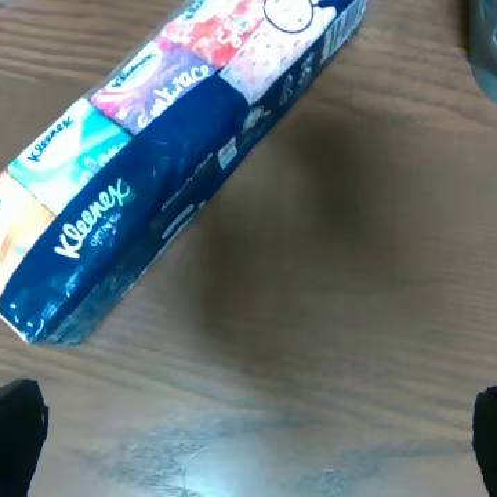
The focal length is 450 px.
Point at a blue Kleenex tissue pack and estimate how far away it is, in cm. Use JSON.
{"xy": [57, 236], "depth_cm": 21.1}
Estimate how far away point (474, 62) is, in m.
0.289
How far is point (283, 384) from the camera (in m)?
0.248
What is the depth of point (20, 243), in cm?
21.2
